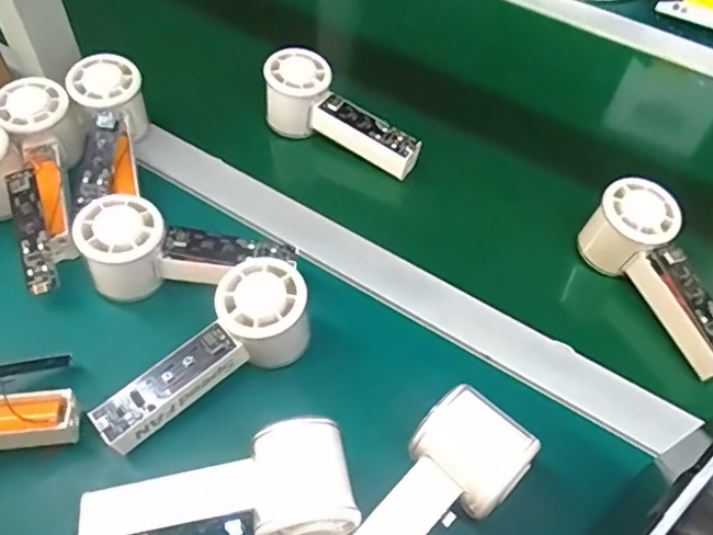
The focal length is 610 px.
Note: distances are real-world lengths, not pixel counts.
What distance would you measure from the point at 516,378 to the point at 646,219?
15.4 cm

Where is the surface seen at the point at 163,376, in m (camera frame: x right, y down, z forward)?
(-0.119, 0.067, 0.377)

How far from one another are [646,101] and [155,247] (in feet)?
2.15

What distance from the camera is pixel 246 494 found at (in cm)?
33.6

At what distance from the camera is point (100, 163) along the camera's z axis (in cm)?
46.6

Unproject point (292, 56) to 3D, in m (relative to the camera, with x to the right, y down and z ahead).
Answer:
(-0.056, -0.185, 0.536)

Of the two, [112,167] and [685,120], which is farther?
[685,120]

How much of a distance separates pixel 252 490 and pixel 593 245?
323mm

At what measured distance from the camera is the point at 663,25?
28.14 inches

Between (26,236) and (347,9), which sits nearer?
(26,236)

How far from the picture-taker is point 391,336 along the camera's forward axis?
43.6cm

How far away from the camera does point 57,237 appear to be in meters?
0.44

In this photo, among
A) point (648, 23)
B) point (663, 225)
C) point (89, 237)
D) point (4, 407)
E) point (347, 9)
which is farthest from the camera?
point (347, 9)

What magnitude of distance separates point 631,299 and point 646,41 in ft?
1.31

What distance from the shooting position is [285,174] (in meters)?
0.64

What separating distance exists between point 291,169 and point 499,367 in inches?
12.15

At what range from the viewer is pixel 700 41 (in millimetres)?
709

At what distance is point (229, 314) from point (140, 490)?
0.11m

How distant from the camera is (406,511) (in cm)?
34.0

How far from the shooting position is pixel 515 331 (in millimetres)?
454

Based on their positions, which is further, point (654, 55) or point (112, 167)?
point (654, 55)

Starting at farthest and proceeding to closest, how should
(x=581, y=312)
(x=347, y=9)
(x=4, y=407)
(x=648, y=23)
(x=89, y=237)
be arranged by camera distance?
(x=347, y=9) → (x=648, y=23) → (x=581, y=312) → (x=89, y=237) → (x=4, y=407)

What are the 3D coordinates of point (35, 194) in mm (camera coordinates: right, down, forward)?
(-233, -53, 444)
